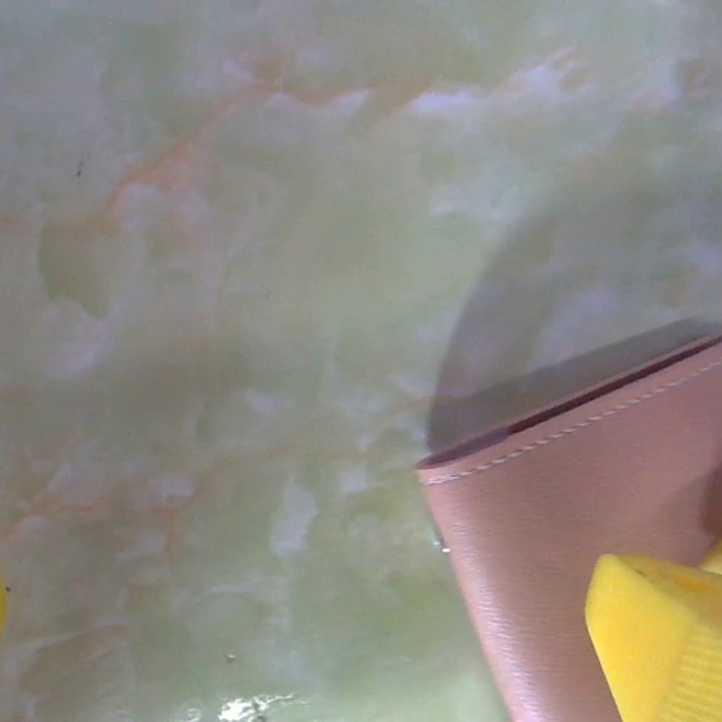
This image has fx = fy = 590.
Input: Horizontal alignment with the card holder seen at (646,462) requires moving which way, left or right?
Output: Right
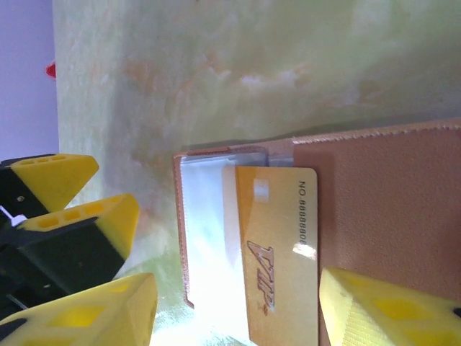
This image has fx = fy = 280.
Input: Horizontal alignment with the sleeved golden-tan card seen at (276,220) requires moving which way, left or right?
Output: Right
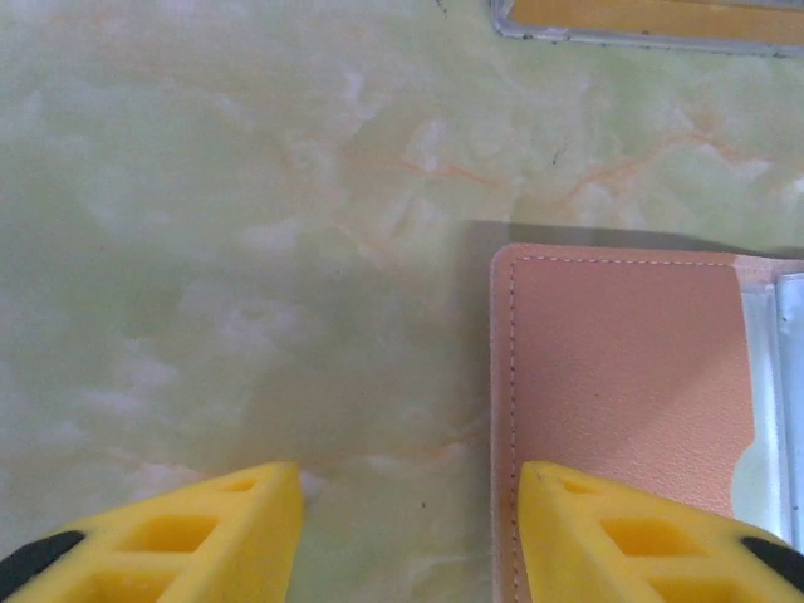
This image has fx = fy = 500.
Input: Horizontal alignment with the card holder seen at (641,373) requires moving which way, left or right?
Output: Right
